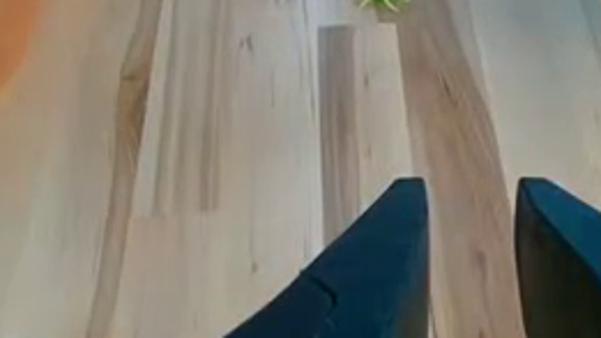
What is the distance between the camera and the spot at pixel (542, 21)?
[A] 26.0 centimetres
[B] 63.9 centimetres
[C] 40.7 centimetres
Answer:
C
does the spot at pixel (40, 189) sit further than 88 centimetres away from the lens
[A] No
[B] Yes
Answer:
A
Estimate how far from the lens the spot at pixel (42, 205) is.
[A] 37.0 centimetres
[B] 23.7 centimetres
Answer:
A
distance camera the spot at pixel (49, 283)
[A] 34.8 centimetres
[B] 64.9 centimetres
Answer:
A
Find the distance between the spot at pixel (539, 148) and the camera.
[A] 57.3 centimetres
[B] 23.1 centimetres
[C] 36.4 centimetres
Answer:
C
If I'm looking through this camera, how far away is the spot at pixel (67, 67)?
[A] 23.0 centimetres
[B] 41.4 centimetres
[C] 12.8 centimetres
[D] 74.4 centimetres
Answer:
B
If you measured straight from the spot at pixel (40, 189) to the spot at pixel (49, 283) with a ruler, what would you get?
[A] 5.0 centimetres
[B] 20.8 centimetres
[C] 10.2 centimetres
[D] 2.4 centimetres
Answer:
A
